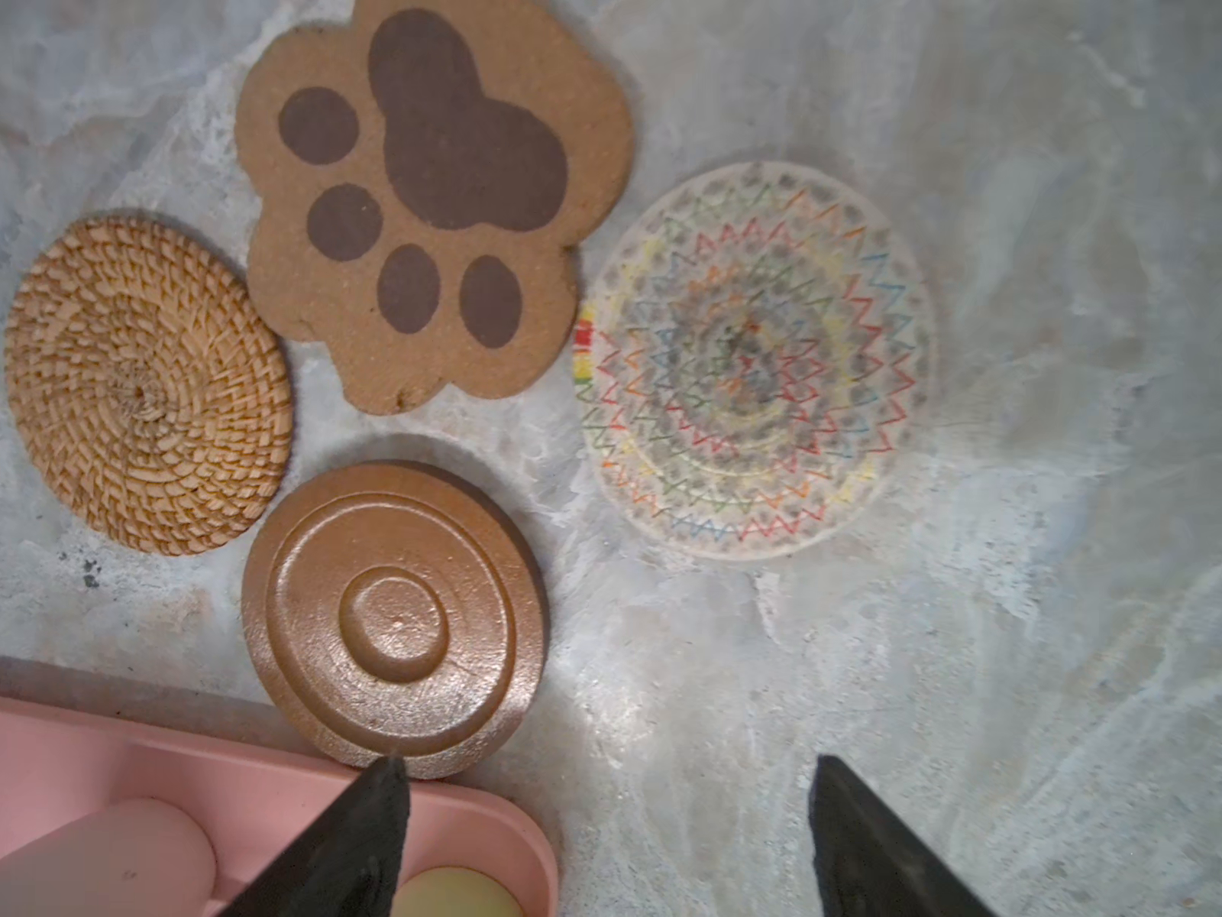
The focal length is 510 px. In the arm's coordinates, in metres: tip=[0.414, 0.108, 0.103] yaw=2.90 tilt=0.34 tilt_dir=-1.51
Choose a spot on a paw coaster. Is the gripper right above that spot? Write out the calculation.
Paw coaster: at (436, 128)
Going straight down, the gripper lands at: (629, 602)
Gap right in the picture: about -0.060 m
Gap up in the picture: about 0.141 m
Picture right, in the arm's axes = (cos(yaw), sin(yaw)) = (cos(2.90), sin(2.90)) = (-0.971, 0.239)
Picture up, in the arm's axes = (-sin(yaw), cos(yaw)) = (-0.239, -0.971)
Move = gap right * picture right + gap up * picture up = -0.060 * (-0.971, 0.239) + 0.141 * (-0.239, -0.971) = (0.025, -0.151) m
New position = tip + move = (0.414, 0.108) + (0.025, -0.151) = (0.439, -0.043) m
Distance to move = sqrt(0.025^2 + (-0.151)^2) = 0.153 m
Lined up (within 0.02 m)? 0.153 >= 0.02, so no
